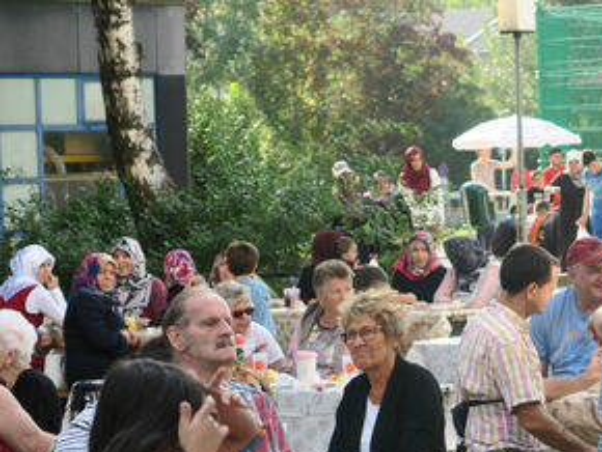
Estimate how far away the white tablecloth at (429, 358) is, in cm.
1018.0
